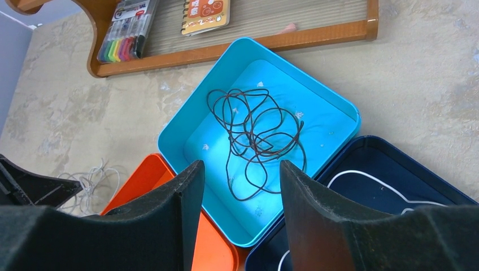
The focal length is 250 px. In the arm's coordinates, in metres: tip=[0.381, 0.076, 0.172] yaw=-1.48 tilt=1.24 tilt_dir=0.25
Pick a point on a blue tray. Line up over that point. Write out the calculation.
Blue tray: at (248, 67)
Spot straight below the gripper: (300, 189)
Gap right in the image ~ -0.058 m
Gap up in the image ~ 0.175 m
Image right, in the arm's axes = (cos(yaw), sin(yaw)) = (cos(-1.48), sin(-1.48)) = (0.091, -0.996)
Image up, in the arm's axes = (-sin(yaw), cos(yaw)) = (0.996, 0.091)
Move = gap right * image right + gap up * image up = -0.058 * (0.091, -0.996) + 0.175 * (0.996, 0.091) = (0.169, 0.074) m
New position = tip + move = (0.381, 0.076) + (0.169, 0.074) = (0.550, 0.150) m
Distance to move = sqrt(0.169**2 + 0.074**2) = 0.184 m
Already lined up (within 0.02 m)? 0.184 >= 0.02, so no
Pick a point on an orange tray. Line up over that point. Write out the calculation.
Orange tray: at (215, 257)
Spot straight below the gripper: (300, 189)
Gap right in the image ~ -0.114 m
Gap up in the image ~ -0.080 m
Image right, in the arm's axes = (cos(yaw), sin(yaw)) = (cos(-1.48), sin(-1.48)) = (0.091, -0.996)
Image up, in the arm's axes = (-sin(yaw), cos(yaw)) = (0.996, 0.091)
Move = gap right * image right + gap up * image up = -0.114 * (0.091, -0.996) + (-0.080) * (0.996, 0.091) = (-0.090, 0.106) m
New position = tip + move = (0.381, 0.076) + (-0.090, 0.106) = (0.291, 0.182) m
Distance to move = sqrt((-0.090)**2 + 0.106**2) = 0.139 m
Already lined up (within 0.02 m)? 0.139 >= 0.02, so no
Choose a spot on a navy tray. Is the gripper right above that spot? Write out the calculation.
Navy tray: at (368, 155)
Spot straight below the gripper: (300, 189)
Gap right in the image ~ 0.077 m
Gap up in the image ~ 0.031 m
Image right, in the arm's axes = (cos(yaw), sin(yaw)) = (cos(-1.48), sin(-1.48)) = (0.091, -0.996)
Image up, in the arm's axes = (-sin(yaw), cos(yaw)) = (0.996, 0.091)
Move = gap right * image right + gap up * image up = 0.077 * (0.091, -0.996) + 0.031 * (0.996, 0.091) = (0.038, -0.074) m
New position = tip + move = (0.381, 0.076) + (0.038, -0.074) = (0.419, 0.002) m
Distance to move = sqrt(0.038**2 + (-0.074)**2) = 0.083 m
Lined up (within 0.02 m)? 0.083 >= 0.02, so no
